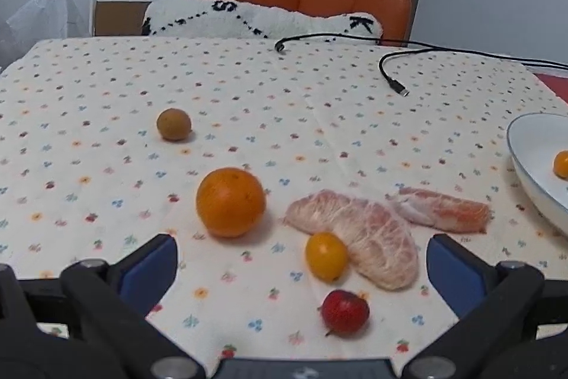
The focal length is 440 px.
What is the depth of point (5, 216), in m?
0.234
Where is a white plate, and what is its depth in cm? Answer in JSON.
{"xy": [534, 136], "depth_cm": 38.3}
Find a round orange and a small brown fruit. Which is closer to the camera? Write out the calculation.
Round orange: at (231, 200), depth ≈ 24.4 cm
Small brown fruit: at (172, 123), depth ≈ 33.1 cm
Compare the depths: 24.4 < 33.1
Closer to the camera: round orange
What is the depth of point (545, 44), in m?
1.158
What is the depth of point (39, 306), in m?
0.084
